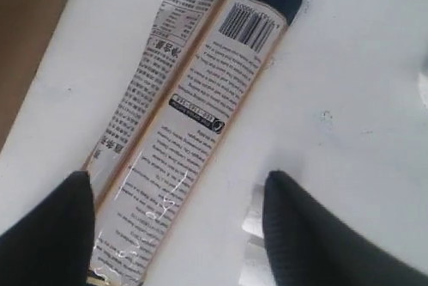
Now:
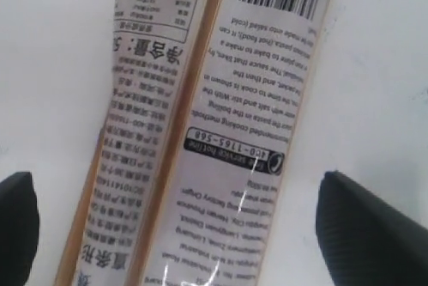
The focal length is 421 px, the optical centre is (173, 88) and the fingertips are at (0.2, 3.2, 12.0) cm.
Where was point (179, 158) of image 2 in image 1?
[164, 107]
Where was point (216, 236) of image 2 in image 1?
[173, 154]
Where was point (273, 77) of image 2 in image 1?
[226, 77]
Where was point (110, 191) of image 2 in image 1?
[123, 112]
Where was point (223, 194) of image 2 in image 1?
[183, 133]
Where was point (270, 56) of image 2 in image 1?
[228, 66]
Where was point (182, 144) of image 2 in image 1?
[168, 101]
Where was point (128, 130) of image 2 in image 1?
[140, 84]
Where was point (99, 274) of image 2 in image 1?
[106, 151]
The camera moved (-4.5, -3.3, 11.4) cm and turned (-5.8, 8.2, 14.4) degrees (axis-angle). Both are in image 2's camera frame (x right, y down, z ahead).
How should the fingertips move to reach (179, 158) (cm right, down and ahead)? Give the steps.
Match in image 1: (164, 107)
Lens distortion: small
Corrected for the turn = (164, 107) rotated by (5.8, -8.2, -14.4) degrees = (103, 74)
Parallax in y = 74 - 158 = -84 px
Pixels from centre = 74 - 88 = -14 px
Depth = (focal length * move down - pixels from centre * move ahead) / parallax = (421 * (-3.3) - (-14) * 11.4) / (-84) = (-1389.3 - (-159.6)) / (-84) = -1229.7 / (-84) = 14.6 cm
Right of the camera = (x - centre x) * depth / focal length = (179 - 173) * 14.6 / 421 = 0.2 cm
Down from the camera = (y - centre y) * depth / focal length = (158 - 88) * 14.6 / 421 = 2.4 cm
Offset = (right, down, depth) - fingertips = (0.2, 2.4, 14.6) - (0.2, 3.2, 12.0) = (0.0, -0.8, 2.6) cm
Between the fingers? no
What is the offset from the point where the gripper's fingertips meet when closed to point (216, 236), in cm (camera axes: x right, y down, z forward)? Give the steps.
Match in image 1: (173, 154)
Lens distortion: small
Corrected for the turn = (173, 154) rotated by (5.8, -8.2, -14.4) degrees = (124, 117)
Parallax in y = 117 - 236 = -119 px
Pixels from centre = 117 - 88 = 29 px
Depth = (focal length * move down - pixels from centre * move ahead) / parallax = (421 * (-3.3) - 29 * 11.4) / (-119) = (-1389.3 - 330.6) / (-119) = -1719.9 / (-119) = 14.5 cm
Right of the camera = (x - centre x) * depth / focal length = (216 - 173) * 14.5 / 421 = 1.5 cm
Down from the camera = (y - centre y) * depth / focal length = (236 - 88) * 14.5 / 421 = 5.1 cm
Offset = (right, down, depth) - fingertips = (1.5, 5.1, 14.5) - (0.2, 3.2, 12.0) = (1.3, 1.9, 2.5) cm
Between the fingers? no
